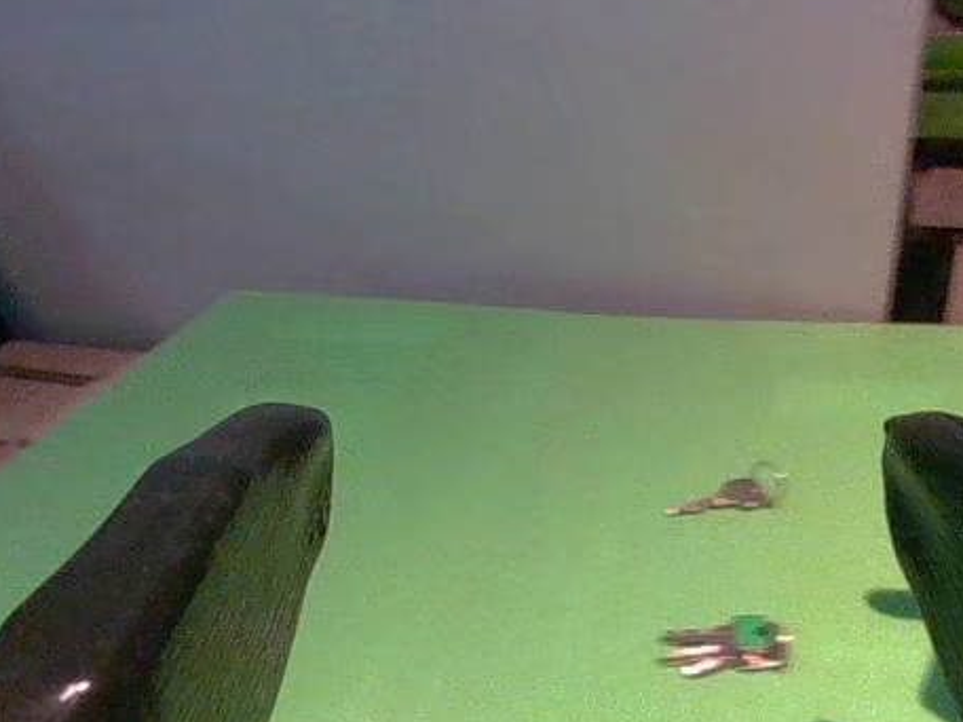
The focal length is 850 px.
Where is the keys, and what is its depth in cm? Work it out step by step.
Pixel: (727, 642)
Edges: (667, 650), (793, 640)
Size in the image = √((793 - 667)² + (650 - 640)²) = 126 px
Real size ≈ 5.5 cm
Depth = focal length × real size / size in the image = 850 × 5.5 / 126 = 37.1 cm
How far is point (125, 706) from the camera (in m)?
0.057
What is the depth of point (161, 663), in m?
0.060
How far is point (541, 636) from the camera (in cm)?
38.3
